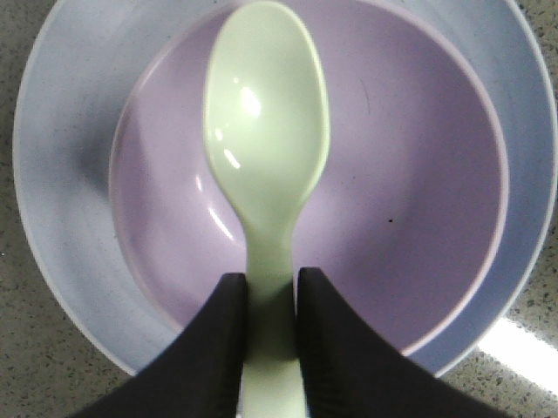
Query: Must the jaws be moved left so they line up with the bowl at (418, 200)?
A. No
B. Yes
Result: A.
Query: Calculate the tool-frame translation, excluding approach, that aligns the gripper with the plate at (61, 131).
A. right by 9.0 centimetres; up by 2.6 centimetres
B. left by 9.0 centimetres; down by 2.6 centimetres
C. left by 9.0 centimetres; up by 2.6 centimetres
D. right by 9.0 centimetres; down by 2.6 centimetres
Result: C.
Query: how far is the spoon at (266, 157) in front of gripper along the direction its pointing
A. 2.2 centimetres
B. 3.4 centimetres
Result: A.
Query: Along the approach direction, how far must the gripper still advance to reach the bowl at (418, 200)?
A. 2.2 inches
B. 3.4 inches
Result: A.
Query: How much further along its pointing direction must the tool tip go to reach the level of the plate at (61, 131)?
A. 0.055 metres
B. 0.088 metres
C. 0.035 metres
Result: B.
